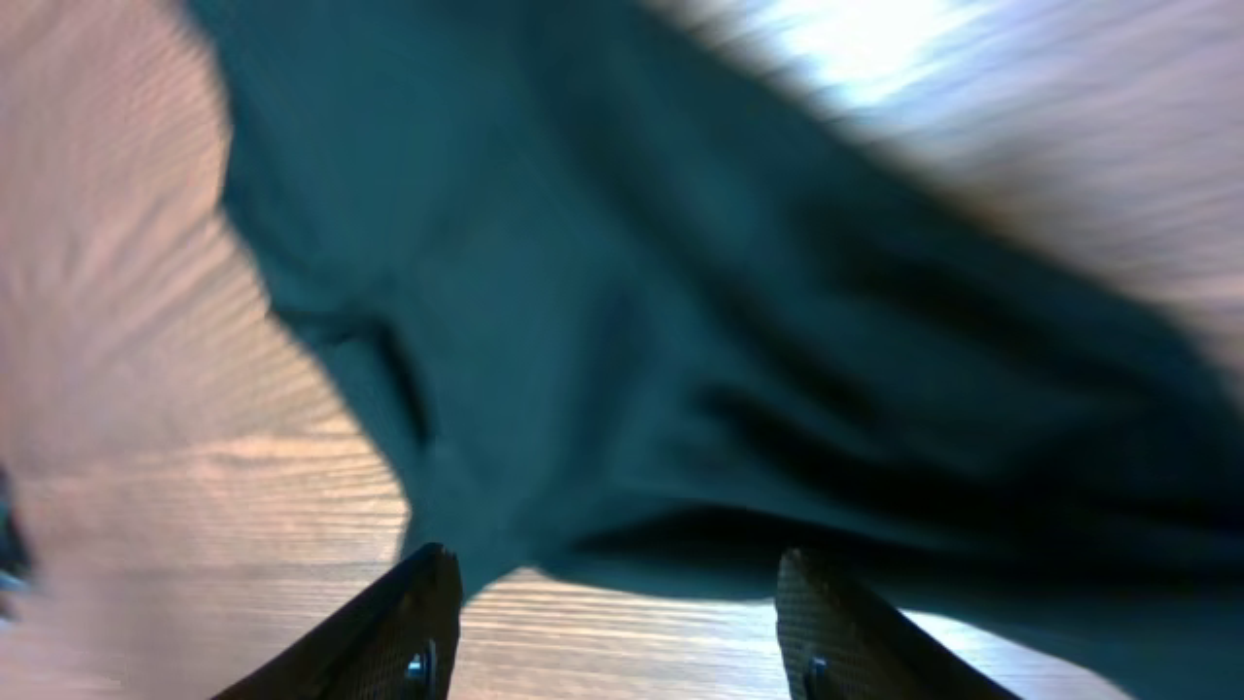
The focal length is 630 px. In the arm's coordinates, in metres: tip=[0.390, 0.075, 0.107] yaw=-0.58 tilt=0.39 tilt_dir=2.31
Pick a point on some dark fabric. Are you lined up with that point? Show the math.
Dark fabric: pixel (692, 358)
Where the gripper would land: (752, 354)
Error right in the picture ≈ -0.018 m
Error up in the picture ≈ -0.003 m
Picture right, in the arm's axes = (cos(yaw), sin(yaw)) = (cos(-0.58), sin(-0.58)) = (0.836, -0.548)
Picture up, in the arm's axes = (-sin(yaw), cos(yaw)) = (0.548, 0.836)
Move = error right × picture right + error up × picture up = -0.018 × (0.836, -0.548) + (-0.003) × (0.548, 0.836) = (-0.017, 0.007) m
Goal = tip + move = (0.390, 0.075) + (-0.017, 0.007) = (0.373, 0.082) m
Length of the move = √((-0.017)² + 0.007²) = 0.018 m
Lined up (within 0.02 m)? 0.018 < 0.02, so yes
